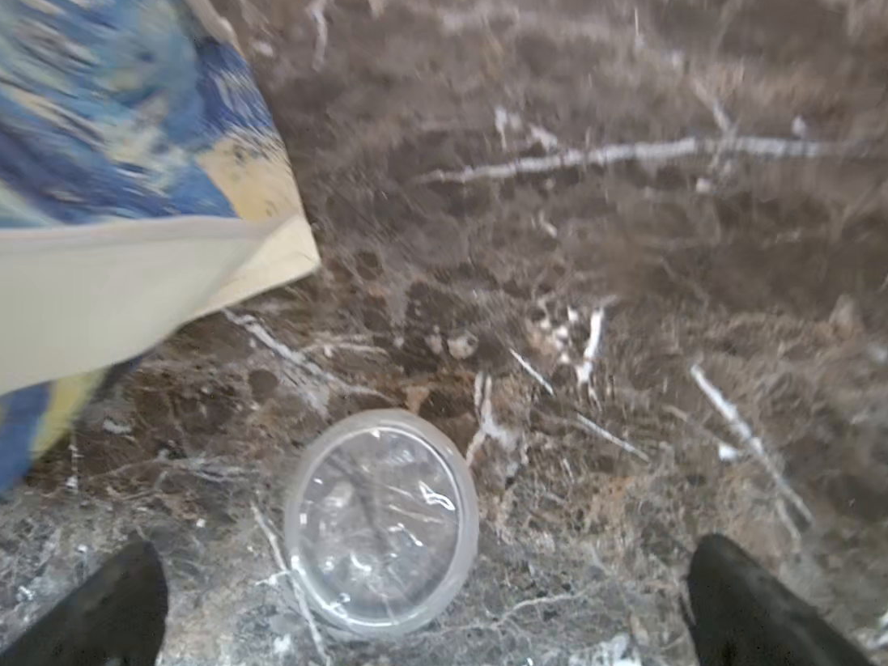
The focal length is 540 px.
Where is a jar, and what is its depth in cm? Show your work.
Pixel: (380, 525)
Endpoints: (282, 536), (478, 511)
Span in the image = √((478 - 282)² + (536 - 511)²) = 198 px
True span ≈ 8.0 cm
Depth = focal length × true span / span in the image = 540 × 8.0 / 198 = 21.8 cm
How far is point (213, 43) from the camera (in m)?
0.296
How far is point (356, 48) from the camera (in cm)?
35.9
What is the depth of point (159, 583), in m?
0.096
